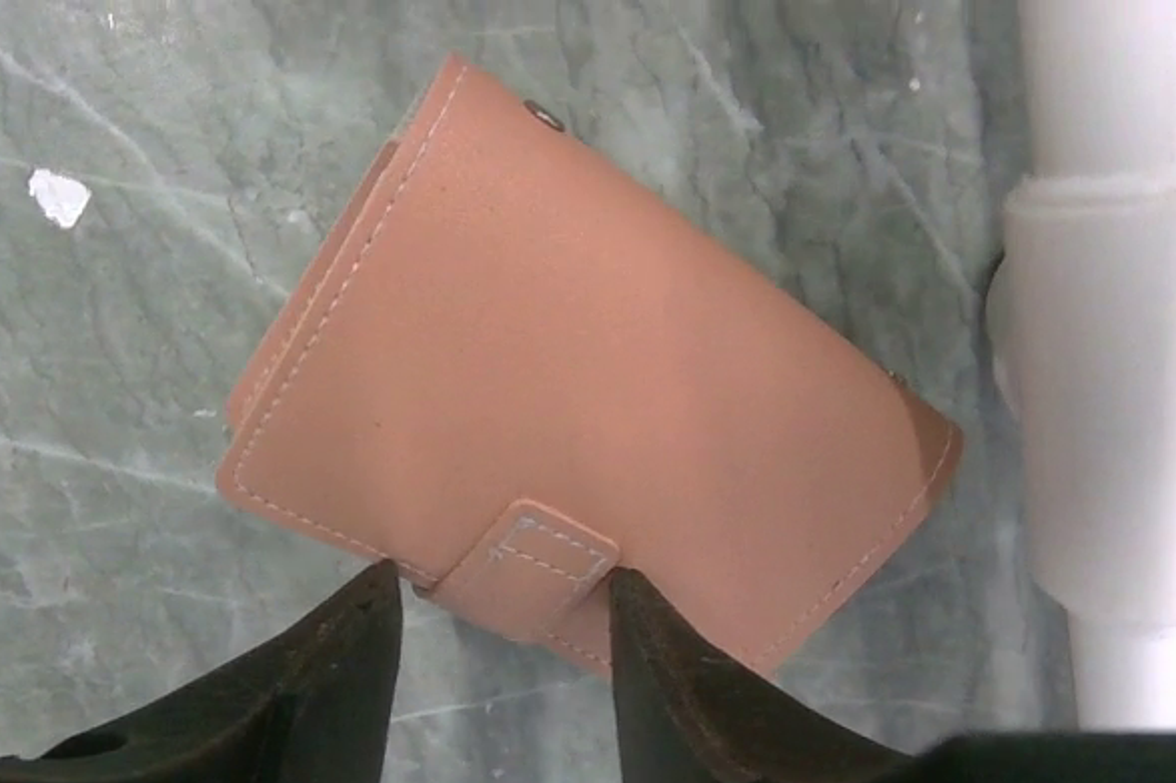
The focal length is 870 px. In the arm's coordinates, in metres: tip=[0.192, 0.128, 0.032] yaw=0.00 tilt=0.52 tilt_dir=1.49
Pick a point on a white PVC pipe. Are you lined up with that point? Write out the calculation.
White PVC pipe: at (1152, 301)
Spot straight below the gripper: (501, 585)
Error right in the image ≈ 0.081 m
Error up in the image ≈ 0.053 m
Image right, in the arm's axes = (cos(yaw), sin(yaw)) = (cos(0.00), sin(0.00)) = (1.000, 0.000)
Image up, in the arm's axes = (-sin(yaw), cos(yaw)) = (0.000, 1.000)
Move = error right · image right + error up · image up = 0.081 · (1.000, 0.000) + 0.053 · (0.000, 1.000) = (0.081, 0.053) m
Target = tip + move = (0.192, 0.128) + (0.081, 0.053) = (0.273, 0.181) m
Length of the move = √(0.081² + 0.053²) = 0.097 m
Lined up (within 0.02 m)? 0.097 ≥ 0.02, so no
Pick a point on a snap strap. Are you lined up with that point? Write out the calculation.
Snap strap: at (531, 561)
Spot straight below the gripper: (501, 585)
Error right in the image ≈ 0.005 m
Error up in the image ≈ 0.006 m
Image right, in the arm's axes = (cos(yaw), sin(yaw)) = (cos(0.00), sin(0.00)) = (1.000, 0.000)
Image up, in the arm's axes = (-sin(yaw), cos(yaw)) = (0.000, 1.000)
Move = error right · image right + error up · image up = 0.005 · (1.000, 0.000) + 0.006 · (0.000, 1.000) = (0.005, 0.006) m
Target = tip + move = (0.192, 0.128) + (0.005, 0.006) = (0.197, 0.134) m
Length of the move = √(0.005² + 0.006²) = 0.008 m
Lined up (within 0.02 m)? 0.008 < 0.02, so yes
